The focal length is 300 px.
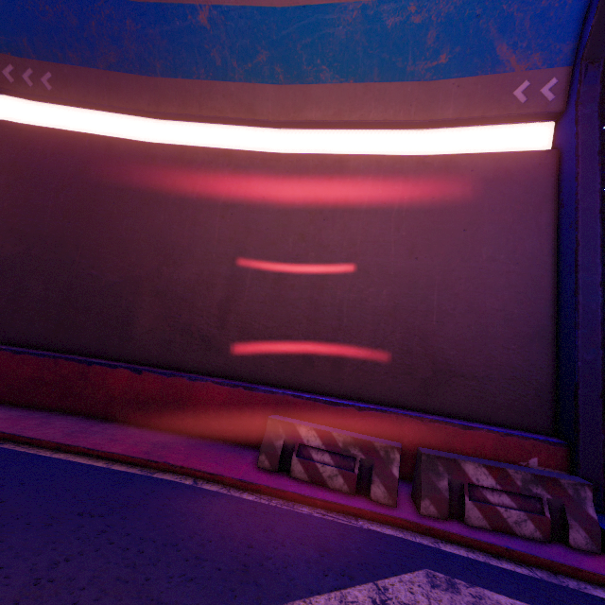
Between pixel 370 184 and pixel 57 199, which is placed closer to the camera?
pixel 370 184

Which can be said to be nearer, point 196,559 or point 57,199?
point 196,559

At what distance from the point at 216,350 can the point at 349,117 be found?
702 cm

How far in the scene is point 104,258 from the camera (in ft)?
27.4

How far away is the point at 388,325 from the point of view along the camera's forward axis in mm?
7199

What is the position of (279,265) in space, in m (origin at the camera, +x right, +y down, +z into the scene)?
(-0.61, -0.98, 7.95)

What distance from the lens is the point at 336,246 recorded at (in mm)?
7781

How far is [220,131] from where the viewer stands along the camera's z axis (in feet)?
29.8

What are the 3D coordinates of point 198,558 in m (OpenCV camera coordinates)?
(-1.14, 2.78, 3.29)

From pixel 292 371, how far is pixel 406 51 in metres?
8.24

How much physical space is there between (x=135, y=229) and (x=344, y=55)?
23.5ft

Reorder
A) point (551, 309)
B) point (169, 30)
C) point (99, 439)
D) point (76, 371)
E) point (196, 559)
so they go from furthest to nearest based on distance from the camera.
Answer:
point (169, 30), point (76, 371), point (551, 309), point (99, 439), point (196, 559)

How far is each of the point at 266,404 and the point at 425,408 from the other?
3.55 meters

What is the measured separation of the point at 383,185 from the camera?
786 centimetres

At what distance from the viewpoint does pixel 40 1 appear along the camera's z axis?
784 cm

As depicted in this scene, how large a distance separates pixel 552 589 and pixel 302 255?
22.9ft

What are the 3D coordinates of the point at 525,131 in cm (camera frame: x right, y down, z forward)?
(551, -422, 748)

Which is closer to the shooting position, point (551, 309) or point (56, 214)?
point (551, 309)

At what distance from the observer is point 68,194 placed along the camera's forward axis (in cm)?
862

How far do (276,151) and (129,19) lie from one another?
16.1 ft

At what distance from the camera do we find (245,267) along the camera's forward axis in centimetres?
806

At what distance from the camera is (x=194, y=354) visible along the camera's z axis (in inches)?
306

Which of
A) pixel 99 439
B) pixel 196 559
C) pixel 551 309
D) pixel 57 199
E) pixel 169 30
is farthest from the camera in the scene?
pixel 57 199
